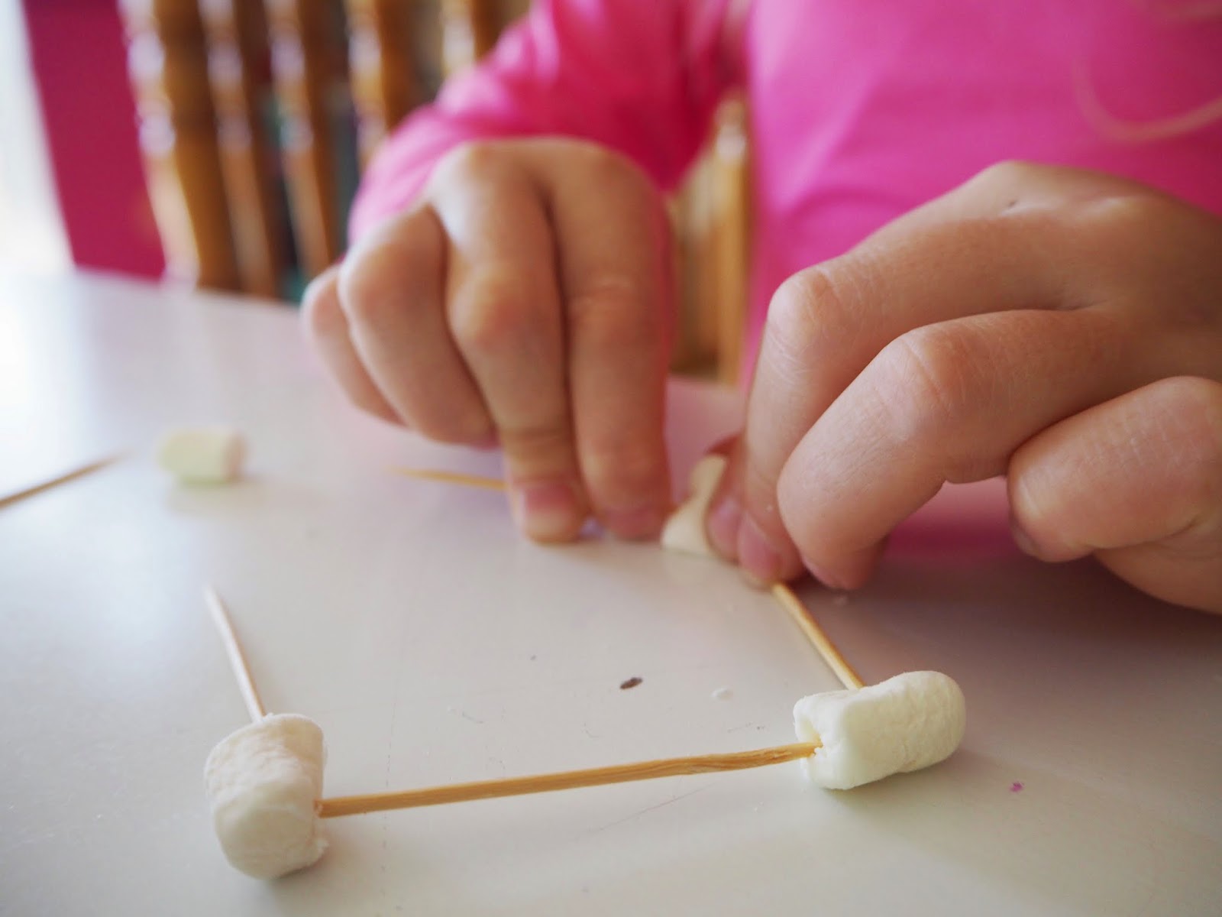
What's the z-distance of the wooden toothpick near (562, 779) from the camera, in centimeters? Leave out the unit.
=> 12
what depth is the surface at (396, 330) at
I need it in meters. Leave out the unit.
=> 0.17
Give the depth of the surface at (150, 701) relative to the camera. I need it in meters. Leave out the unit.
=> 0.13
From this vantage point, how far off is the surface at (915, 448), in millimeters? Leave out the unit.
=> 127
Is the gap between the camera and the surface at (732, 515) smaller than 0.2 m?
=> yes
